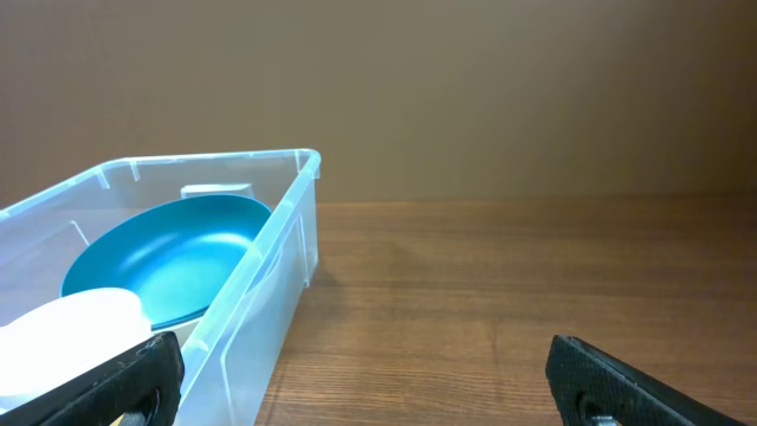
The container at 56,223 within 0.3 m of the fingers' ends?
Nope
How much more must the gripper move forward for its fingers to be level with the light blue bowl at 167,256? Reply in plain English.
Estimated 0.303 m.
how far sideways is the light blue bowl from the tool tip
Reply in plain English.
That's 0.240 m to the left.
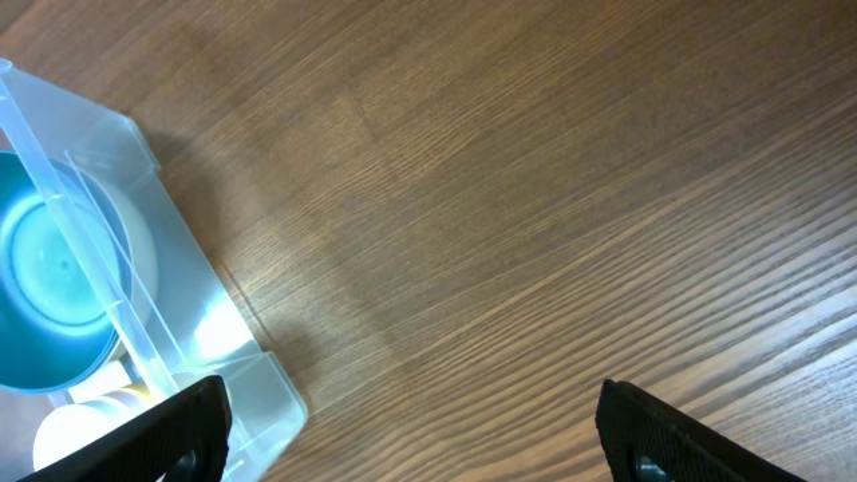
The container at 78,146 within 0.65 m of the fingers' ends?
Yep
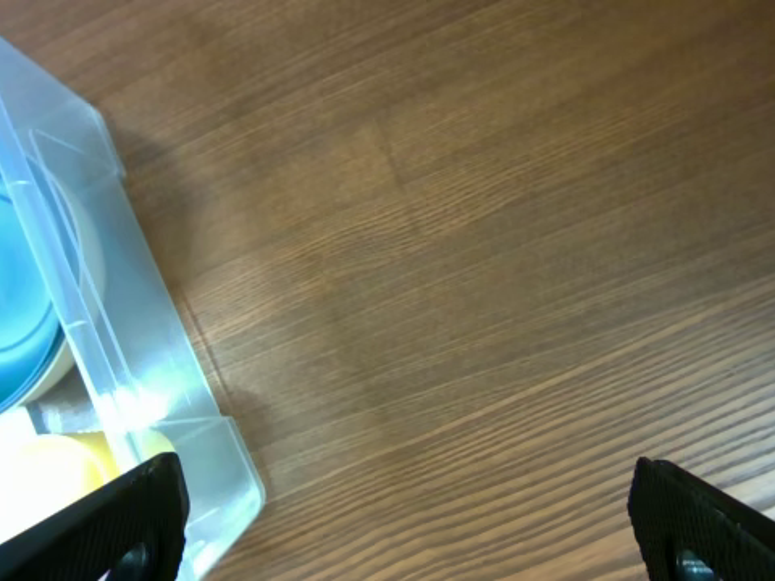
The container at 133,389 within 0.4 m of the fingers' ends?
Yep
